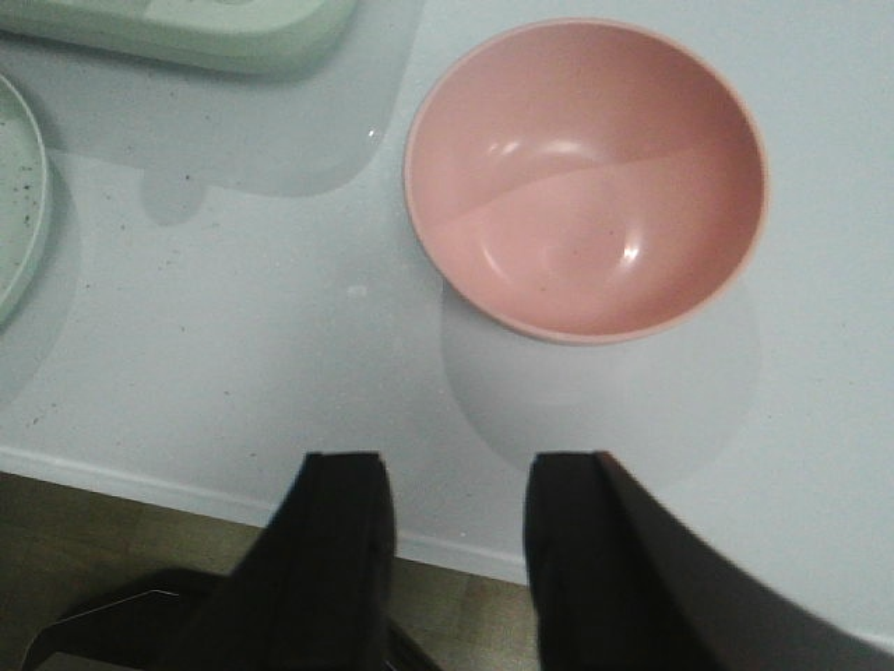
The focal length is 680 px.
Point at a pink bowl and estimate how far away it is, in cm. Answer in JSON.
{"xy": [584, 175], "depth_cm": 30.4}
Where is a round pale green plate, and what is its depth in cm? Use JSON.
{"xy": [23, 154], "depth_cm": 32.1}
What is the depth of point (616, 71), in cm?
28.4
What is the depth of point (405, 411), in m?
0.286
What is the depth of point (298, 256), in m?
0.309
